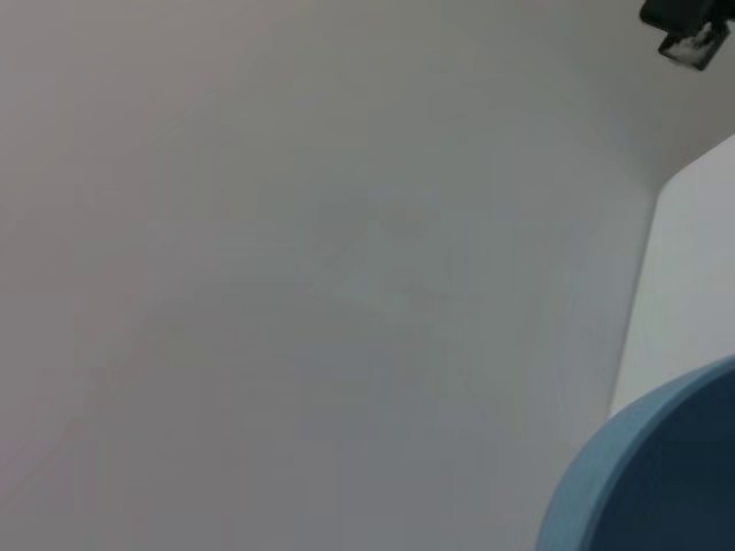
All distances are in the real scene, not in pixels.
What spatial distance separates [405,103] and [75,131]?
0.859 ft

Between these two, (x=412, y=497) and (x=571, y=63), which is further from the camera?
(x=571, y=63)

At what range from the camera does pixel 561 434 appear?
501 millimetres

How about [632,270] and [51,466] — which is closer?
[51,466]

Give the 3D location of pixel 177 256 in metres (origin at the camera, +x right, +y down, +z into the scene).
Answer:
(-0.119, -0.014, 0.458)

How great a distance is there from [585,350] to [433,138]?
21.1cm

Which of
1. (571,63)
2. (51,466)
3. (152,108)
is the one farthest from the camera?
(571,63)

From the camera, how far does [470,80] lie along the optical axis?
0.629 metres

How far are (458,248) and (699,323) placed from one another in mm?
175

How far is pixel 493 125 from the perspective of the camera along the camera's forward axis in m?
0.618

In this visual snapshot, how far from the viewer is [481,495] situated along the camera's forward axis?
0.448 meters

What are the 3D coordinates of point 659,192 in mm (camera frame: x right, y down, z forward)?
(286, -82, 673)

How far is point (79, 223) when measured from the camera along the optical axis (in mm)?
444

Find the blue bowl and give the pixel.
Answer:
(666, 483)

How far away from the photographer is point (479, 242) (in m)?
0.551

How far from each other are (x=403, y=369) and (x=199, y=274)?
0.485 ft

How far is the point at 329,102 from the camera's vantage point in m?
0.561

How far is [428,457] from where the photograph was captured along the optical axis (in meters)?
0.441
